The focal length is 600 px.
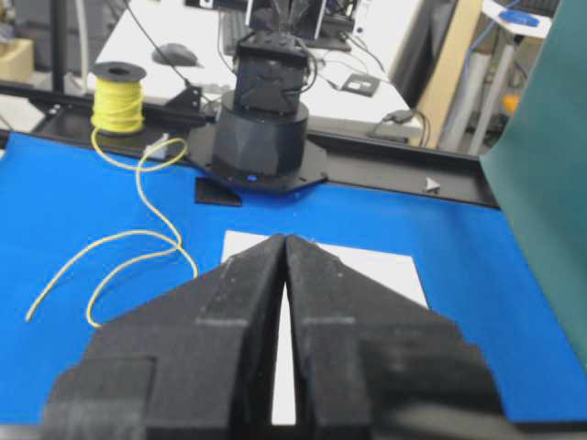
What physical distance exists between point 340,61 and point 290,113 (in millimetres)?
751

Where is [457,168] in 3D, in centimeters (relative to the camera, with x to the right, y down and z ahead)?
(27.5, -9.9, 97.8)

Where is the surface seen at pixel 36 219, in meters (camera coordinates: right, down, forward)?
(-0.278, -0.010, 0.654)

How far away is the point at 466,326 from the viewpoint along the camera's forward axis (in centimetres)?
62.3

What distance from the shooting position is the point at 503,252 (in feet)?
2.524

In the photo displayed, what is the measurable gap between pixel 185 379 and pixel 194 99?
973 millimetres

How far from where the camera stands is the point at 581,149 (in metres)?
0.602

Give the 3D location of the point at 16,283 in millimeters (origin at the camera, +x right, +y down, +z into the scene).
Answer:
(-258, 52, 561)

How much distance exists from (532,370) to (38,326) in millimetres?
464

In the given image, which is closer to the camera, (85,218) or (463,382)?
(463,382)

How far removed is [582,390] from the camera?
1.872 ft

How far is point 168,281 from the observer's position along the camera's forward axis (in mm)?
603

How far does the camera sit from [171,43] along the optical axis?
1.242 metres

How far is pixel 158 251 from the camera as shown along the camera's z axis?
0.643 metres

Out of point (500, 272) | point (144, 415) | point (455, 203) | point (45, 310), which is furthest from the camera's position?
point (455, 203)

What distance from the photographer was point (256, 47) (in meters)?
0.676

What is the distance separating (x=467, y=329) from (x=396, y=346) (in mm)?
579

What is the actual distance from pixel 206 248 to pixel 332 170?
29.7cm

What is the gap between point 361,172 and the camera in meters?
0.900

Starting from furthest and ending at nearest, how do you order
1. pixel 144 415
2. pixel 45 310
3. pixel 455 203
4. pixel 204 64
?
pixel 204 64
pixel 455 203
pixel 45 310
pixel 144 415

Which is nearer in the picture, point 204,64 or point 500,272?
point 500,272

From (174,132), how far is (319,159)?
0.226 m

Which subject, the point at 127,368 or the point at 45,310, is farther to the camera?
the point at 45,310
